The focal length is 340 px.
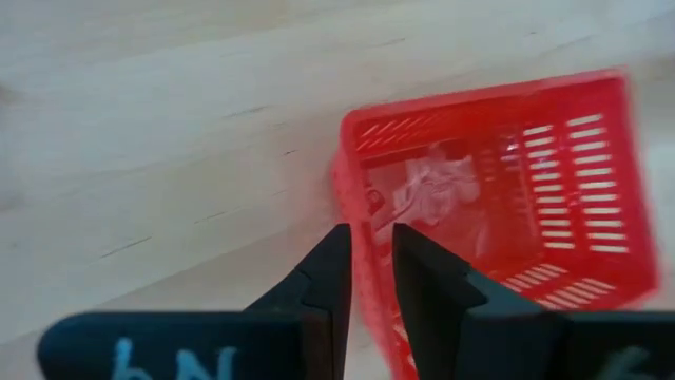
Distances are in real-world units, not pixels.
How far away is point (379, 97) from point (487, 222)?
0.302 ft

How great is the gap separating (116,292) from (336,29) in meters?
0.15

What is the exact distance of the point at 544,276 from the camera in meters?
0.18

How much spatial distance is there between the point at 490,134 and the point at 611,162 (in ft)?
0.19

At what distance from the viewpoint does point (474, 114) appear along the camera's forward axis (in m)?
0.16

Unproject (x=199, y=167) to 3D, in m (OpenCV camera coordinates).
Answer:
(-0.058, -0.009, 0.143)

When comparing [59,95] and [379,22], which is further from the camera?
[379,22]

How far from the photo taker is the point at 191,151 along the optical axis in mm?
141

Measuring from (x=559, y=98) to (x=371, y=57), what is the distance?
9.5 centimetres

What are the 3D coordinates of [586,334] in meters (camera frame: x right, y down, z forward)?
(0.026, 0.015, 0.035)

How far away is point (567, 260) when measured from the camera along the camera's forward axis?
185 mm

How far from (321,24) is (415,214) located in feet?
0.34

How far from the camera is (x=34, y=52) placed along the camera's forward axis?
0.12 m

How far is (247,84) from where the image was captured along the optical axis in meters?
0.15

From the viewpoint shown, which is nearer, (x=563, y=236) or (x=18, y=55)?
(x=18, y=55)

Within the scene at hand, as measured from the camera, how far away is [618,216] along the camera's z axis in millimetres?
169

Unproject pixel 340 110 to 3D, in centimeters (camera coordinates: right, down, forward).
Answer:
(0.1, -3.7, 16.3)

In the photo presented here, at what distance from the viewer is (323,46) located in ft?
0.53

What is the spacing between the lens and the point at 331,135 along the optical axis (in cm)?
16.2

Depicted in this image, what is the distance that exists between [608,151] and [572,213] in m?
0.04

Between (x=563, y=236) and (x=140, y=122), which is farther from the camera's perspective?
(x=563, y=236)
